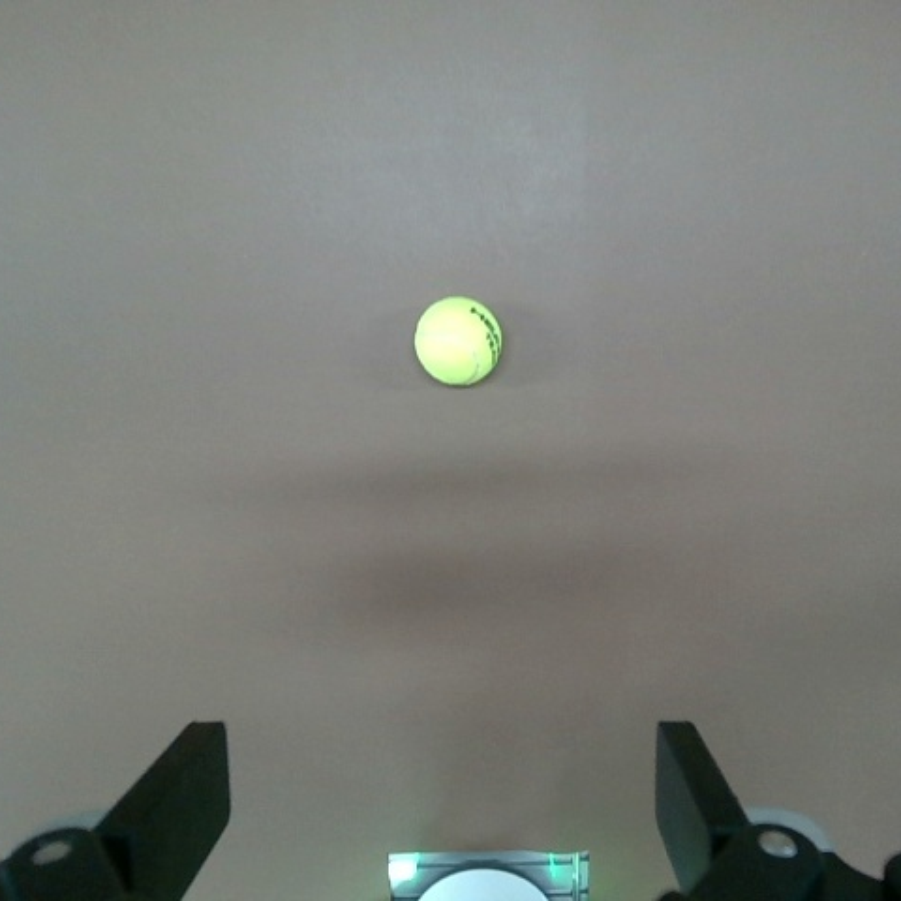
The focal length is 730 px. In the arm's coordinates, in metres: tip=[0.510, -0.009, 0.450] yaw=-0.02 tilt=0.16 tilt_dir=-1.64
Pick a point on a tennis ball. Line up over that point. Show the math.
Tennis ball: pixel (457, 338)
Spot straight below the gripper: (481, 401)
Offset right in the picture ≈ -0.015 m
Offset up in the picture ≈ 0.056 m
Picture right, in the arm's axes = (cos(yaw), sin(yaw)) = (cos(-0.02), sin(-0.02)) = (1.000, -0.020)
Picture up, in the arm's axes = (-sin(yaw), cos(yaw)) = (0.020, 1.000)
Move = offset right × picture right + offset up × picture up = -0.015 × (1.000, -0.020) + 0.056 × (0.020, 1.000) = (-0.014, 0.056) m
Target = tip + move = (0.510, -0.009) + (-0.014, 0.056) = (0.496, 0.047) m
Length of the move = √((-0.014)² + 0.056²) = 0.058 m
Lined up already (within 0.02 m)? 0.058 ≥ 0.02, so no
